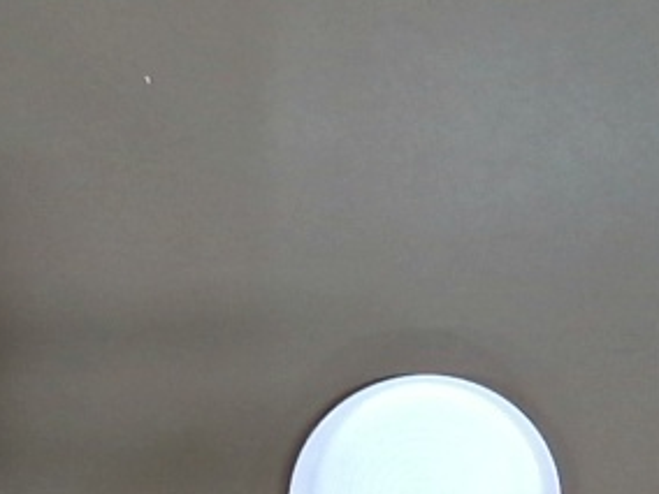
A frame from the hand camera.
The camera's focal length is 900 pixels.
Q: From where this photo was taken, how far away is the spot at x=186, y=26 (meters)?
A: Somewhere near 0.601 m.
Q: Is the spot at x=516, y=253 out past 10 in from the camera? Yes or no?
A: Yes.
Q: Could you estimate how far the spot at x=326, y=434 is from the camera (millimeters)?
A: It's roughly 599 mm from the lens.
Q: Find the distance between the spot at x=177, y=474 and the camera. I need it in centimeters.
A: Somewhere near 61.3 cm.
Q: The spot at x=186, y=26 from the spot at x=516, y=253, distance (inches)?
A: Approximately 10.3 in.
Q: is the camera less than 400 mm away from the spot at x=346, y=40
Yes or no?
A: No.
